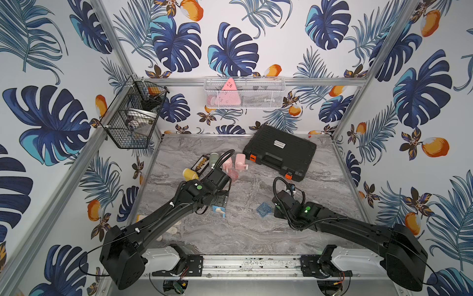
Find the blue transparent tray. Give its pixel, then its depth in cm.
(263, 209), 92.2 cm
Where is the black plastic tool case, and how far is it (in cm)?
(297, 155), 104.9 cm
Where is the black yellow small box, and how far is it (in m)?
(200, 163), 1.080 m
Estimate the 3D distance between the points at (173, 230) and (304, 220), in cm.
59.2
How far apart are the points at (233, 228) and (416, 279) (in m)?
0.620
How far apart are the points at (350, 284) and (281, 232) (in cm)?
30.7
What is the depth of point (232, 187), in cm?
99.4
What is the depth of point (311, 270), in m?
0.745
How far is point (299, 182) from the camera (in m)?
1.016
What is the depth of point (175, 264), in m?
0.632
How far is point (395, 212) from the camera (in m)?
0.782
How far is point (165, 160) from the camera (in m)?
1.131
